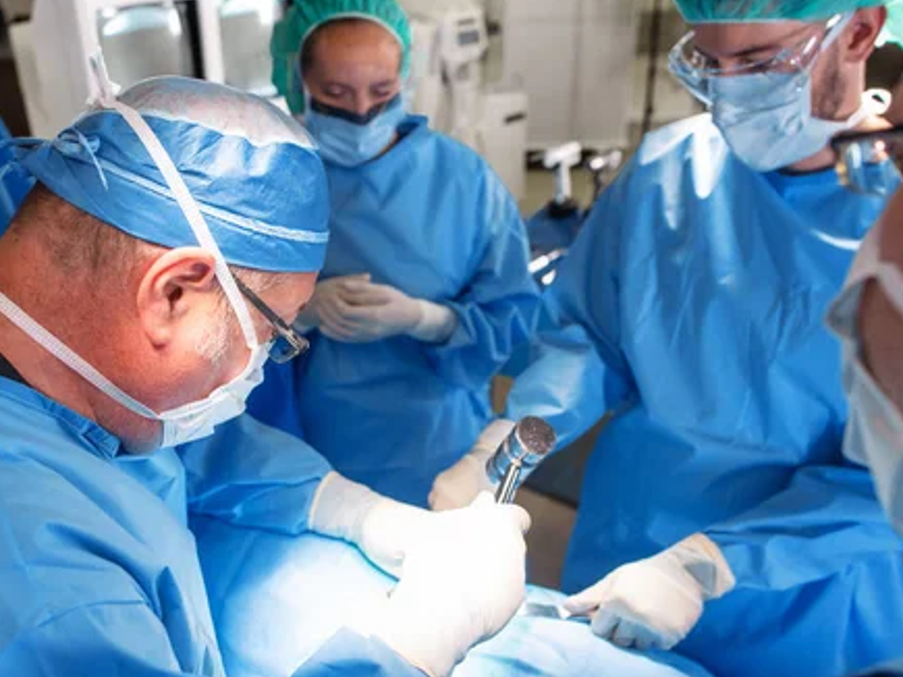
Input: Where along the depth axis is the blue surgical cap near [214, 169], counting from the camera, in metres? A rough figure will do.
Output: roughly 0.70 metres
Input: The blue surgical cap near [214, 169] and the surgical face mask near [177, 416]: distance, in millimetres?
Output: roughly 192 millimetres
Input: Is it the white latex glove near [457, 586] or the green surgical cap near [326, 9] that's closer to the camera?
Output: the white latex glove
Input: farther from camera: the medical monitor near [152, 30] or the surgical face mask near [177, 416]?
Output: the medical monitor
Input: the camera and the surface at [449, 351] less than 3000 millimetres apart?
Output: yes
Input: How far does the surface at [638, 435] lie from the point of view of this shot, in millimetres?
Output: roughly 958 millimetres
